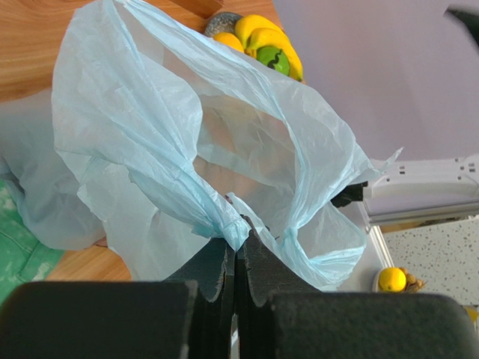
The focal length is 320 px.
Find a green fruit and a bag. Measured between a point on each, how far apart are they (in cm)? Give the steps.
Green fruit: pixel (269, 55), depth ≈ 58.8 cm
Bag: pixel (137, 93), depth ≈ 13.0 cm
Offset across the image ≈ 21.8 cm
Depth offset = 58.8 - 13.0 = 45.8 cm
Straight-line distance = √(offset across the image² + depth offset²) = √(21.8² + 45.8²) = 50.7 cm
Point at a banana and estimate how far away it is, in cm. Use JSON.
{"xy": [265, 37], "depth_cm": 59.7}
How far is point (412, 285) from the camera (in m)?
0.882
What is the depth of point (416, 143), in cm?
82.6
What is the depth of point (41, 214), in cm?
30.3
